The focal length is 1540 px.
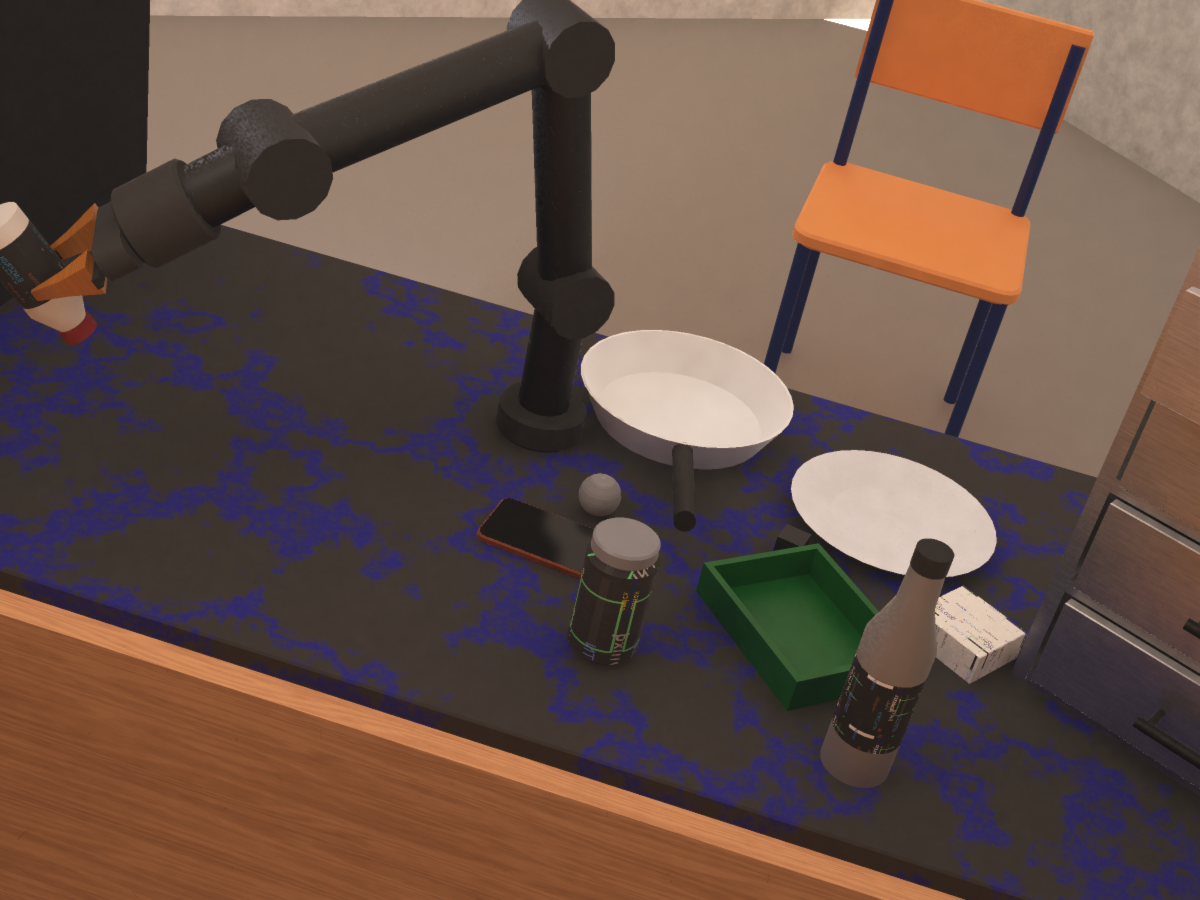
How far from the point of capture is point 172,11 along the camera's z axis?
4471mm

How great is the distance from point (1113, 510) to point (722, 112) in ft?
11.487

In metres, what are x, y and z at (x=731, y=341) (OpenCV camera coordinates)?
(0.296, -0.244, 3.458)

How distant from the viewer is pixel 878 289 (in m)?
3.821

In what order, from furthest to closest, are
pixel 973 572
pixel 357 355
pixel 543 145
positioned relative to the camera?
pixel 357 355
pixel 973 572
pixel 543 145

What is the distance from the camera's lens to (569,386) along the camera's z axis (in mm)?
1605

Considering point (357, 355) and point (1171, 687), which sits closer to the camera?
point (1171, 687)

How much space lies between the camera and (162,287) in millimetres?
1754

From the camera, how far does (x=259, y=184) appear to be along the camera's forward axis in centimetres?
121.2

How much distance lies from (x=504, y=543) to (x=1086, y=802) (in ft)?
1.873

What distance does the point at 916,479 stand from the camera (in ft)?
5.526

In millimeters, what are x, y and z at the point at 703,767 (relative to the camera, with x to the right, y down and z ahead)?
(86, 263, 1275)

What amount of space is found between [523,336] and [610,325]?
1.614 meters

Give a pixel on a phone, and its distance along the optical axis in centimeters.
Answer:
[537, 536], 148.1 centimeters

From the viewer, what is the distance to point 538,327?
1.564 metres

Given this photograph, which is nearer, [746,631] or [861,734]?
[861,734]

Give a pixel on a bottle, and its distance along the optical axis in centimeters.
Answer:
[33, 270], 124.4 centimeters

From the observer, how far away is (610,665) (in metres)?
1.359

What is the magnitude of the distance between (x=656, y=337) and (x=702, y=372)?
68 millimetres
